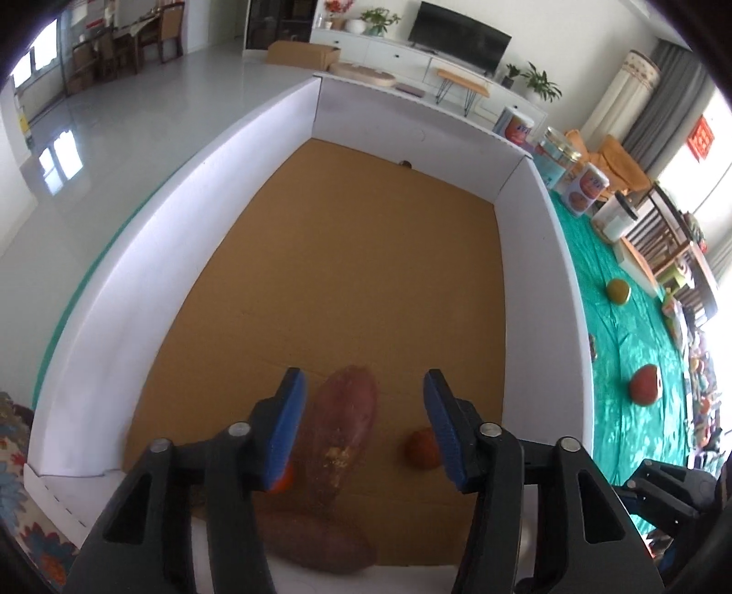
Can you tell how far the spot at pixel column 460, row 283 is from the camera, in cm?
27.4 cm
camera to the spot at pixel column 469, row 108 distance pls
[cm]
208.3 cm
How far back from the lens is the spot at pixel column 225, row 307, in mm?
207 mm
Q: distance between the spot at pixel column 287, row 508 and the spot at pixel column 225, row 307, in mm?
157 mm
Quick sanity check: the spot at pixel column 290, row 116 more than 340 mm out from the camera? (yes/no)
no
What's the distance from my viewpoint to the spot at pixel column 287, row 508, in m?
0.142 m
